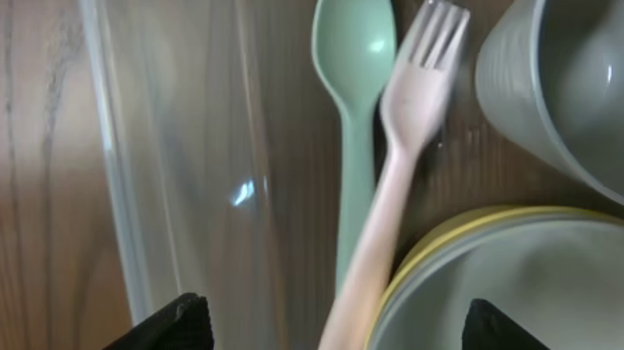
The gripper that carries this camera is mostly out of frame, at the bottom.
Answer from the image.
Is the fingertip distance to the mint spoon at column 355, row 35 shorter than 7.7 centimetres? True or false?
False
